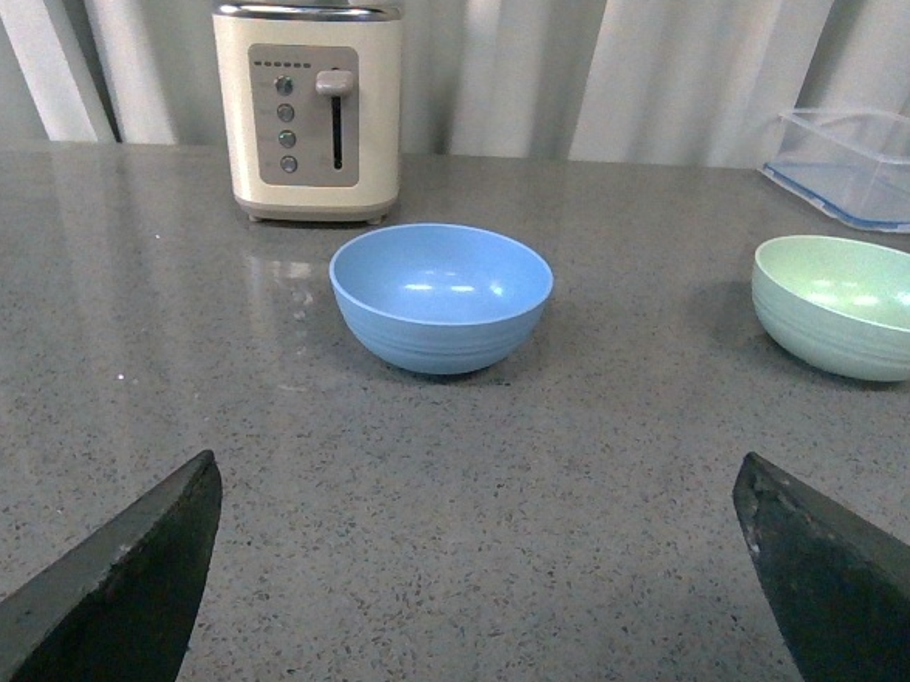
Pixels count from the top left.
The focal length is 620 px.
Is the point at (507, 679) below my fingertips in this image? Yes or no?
yes
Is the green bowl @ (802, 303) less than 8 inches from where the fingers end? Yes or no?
no
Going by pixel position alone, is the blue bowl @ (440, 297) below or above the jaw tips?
above
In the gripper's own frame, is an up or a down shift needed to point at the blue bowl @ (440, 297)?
down
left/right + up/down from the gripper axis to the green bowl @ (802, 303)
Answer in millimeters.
right 221 millimeters; down 91 millimeters
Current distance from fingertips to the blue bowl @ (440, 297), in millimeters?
343 millimeters
